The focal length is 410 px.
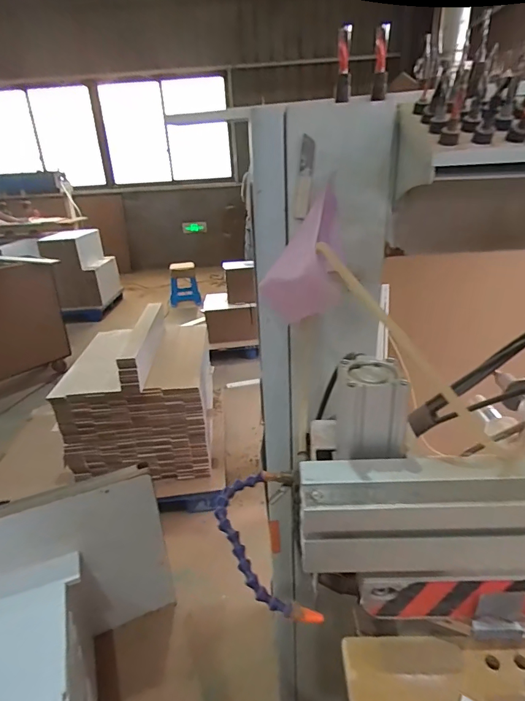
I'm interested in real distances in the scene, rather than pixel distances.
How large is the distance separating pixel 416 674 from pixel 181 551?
1621 millimetres

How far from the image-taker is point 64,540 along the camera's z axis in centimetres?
76.6

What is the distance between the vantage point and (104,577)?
836mm

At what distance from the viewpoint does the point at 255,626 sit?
1.472 metres

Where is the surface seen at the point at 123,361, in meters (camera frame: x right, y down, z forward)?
(-0.549, 0.042, 1.638)

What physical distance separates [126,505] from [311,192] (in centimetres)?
65.0

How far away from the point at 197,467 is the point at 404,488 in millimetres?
1651

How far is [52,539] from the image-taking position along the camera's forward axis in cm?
75.9

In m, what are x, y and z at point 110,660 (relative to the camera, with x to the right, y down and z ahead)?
(-0.315, 0.643, 0.860)

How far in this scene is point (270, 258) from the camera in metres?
0.607

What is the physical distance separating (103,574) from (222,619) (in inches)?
32.35

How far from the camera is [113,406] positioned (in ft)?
5.768

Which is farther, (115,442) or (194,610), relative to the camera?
(115,442)

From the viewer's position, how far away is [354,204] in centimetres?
56.0

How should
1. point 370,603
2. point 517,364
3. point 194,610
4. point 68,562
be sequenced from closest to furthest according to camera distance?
point 370,603
point 68,562
point 517,364
point 194,610

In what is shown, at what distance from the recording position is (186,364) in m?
1.918

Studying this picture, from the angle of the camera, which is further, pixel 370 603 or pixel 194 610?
pixel 194 610

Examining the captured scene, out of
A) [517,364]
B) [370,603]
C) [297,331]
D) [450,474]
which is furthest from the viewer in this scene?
[517,364]

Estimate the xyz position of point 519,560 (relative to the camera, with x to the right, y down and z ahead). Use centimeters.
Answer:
(25.7, 21.0, 41.4)

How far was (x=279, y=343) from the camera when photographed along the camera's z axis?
26.06 inches

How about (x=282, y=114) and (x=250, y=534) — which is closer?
(x=282, y=114)

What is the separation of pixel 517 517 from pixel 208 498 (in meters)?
1.695

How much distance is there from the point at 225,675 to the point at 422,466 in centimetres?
144.0
